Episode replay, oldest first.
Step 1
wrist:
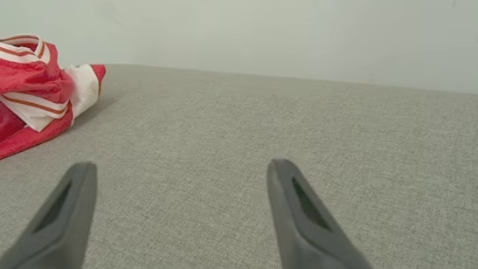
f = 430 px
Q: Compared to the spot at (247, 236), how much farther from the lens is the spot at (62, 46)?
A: 65.2 centimeters.
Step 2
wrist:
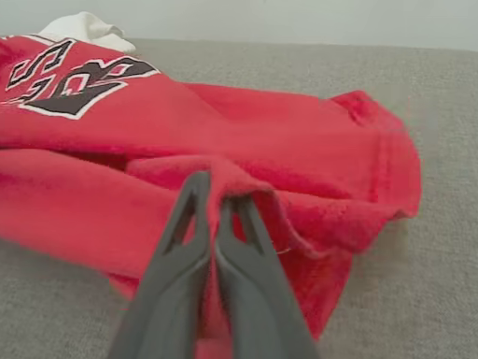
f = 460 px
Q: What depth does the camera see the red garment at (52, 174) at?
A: 19.3 centimeters.
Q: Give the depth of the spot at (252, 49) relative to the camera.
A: 41.0 centimeters.
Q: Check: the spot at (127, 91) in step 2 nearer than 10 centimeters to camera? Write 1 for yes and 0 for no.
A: 0
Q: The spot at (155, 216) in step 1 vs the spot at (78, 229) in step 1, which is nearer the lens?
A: The spot at (78, 229) in step 1.
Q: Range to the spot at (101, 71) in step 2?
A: 27.7 centimeters.
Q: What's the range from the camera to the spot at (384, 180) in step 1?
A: 27.8 centimeters.
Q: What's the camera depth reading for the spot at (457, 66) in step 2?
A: 35.2 centimeters.
